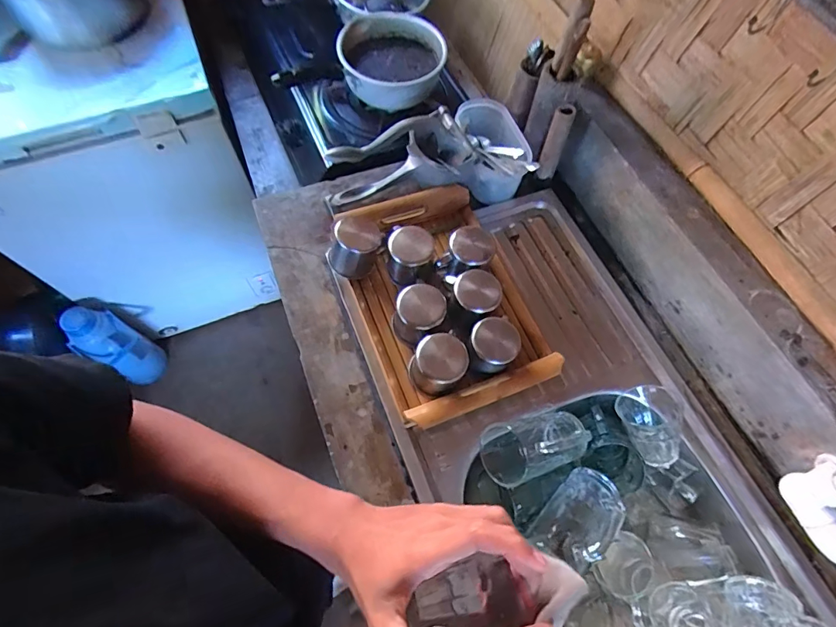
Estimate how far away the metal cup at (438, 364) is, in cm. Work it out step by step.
Edges: (438, 332), (438, 395)
Actual size ≈ 8.2 cm
Size in the image = 395 - 332 = 63 px
Focal length ≈ 440 px
Depth = focal length · actual size / size in the image = 440 · 8.2 / 63 = 57.3 cm
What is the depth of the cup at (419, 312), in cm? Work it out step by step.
Edges: (394, 333), (441, 292)
Actual size ≈ 8.4 cm
Size in the image = √((441 - 394)² + (333 - 292)²) = 62 px
Depth = focal length · actual size / size in the image = 440 · 8.4 / 62 = 59.6 cm
